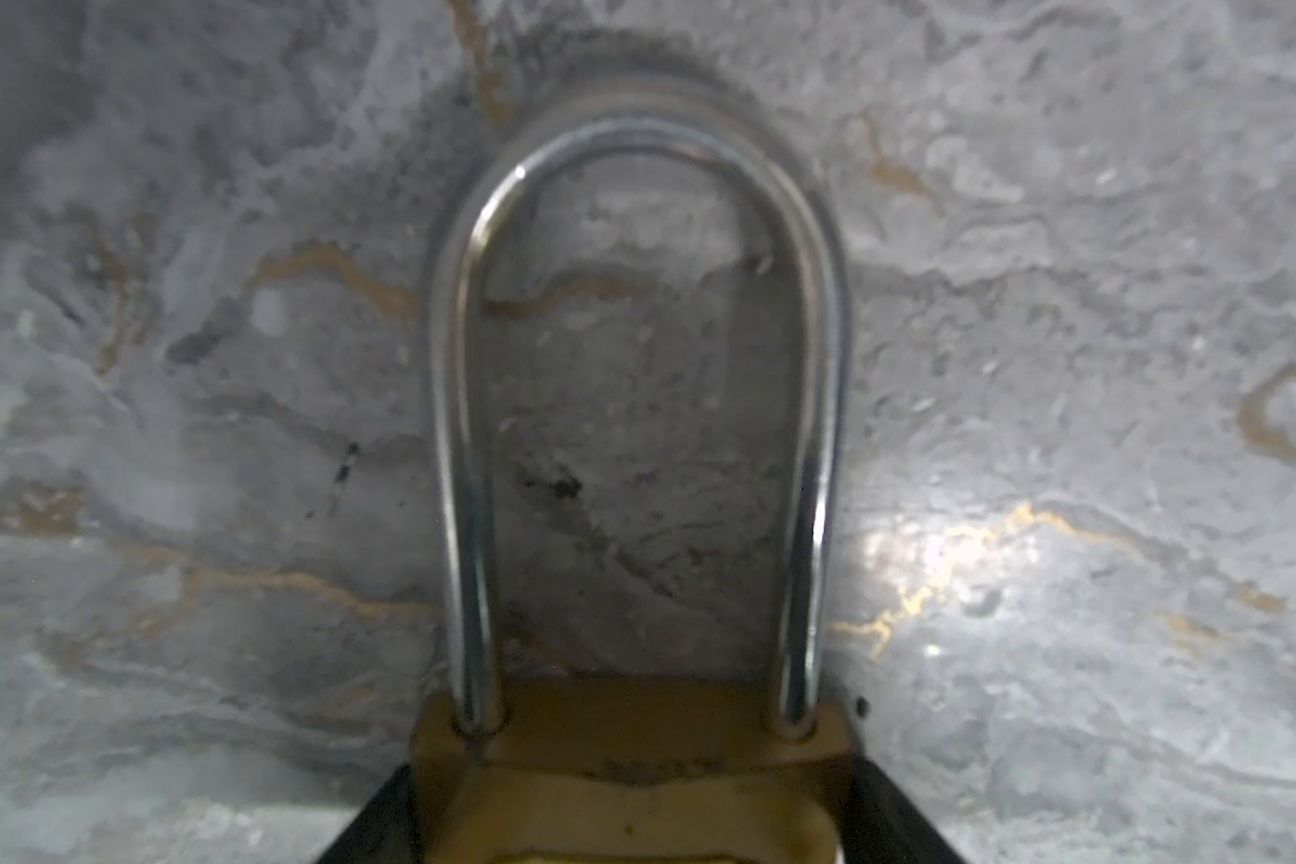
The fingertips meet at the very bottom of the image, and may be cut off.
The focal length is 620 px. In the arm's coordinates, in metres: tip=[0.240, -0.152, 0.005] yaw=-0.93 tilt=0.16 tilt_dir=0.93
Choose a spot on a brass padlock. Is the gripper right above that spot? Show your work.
Brass padlock: pixel (628, 811)
Going straight down, the gripper lands at: (635, 804)
Gap right in the image ≈ -0.001 m
Gap up in the image ≈ 0.012 m
Image right, in the arm's axes = (cos(yaw), sin(yaw)) = (cos(-0.93), sin(-0.93)) = (0.598, -0.802)
Image up, in the arm's axes = (-sin(yaw), cos(yaw)) = (0.802, 0.598)
Move = gap right · image right + gap up · image up = -0.001 · (0.598, -0.802) + 0.012 · (0.802, 0.598) = (0.009, 0.008) m
New position = tip + move = (0.240, -0.152) + (0.009, 0.008) = (0.249, -0.144) m
Length of the move = √(0.009² + 0.008²) = 0.012 m
Lined up (within 0.02 m)? 0.012 < 0.02, so yes
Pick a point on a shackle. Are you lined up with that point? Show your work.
Shackle: pixel (665, 115)
Going straight down, the gripper lands at: (635, 804)
Gap right in the image ≈ 0.004 m
Gap up in the image ≈ 0.088 m
Image right, in the arm's axes = (cos(yaw), sin(yaw)) = (cos(-0.93), sin(-0.93)) = (0.598, -0.802)
Image up, in the arm's axes = (-sin(yaw), cos(yaw)) = (0.802, 0.598)
Move = gap right · image right + gap up · image up = 0.004 · (0.598, -0.802) + 0.088 · (0.802, 0.598) = (0.073, 0.049) m
New position = tip + move = (0.240, -0.152) + (0.073, 0.049) = (0.313, -0.103) m
Length of the move = √(0.073² + 0.049²) = 0.088 m
Lined up (within 0.02 m)? 0.088 ≥ 0.02, so no
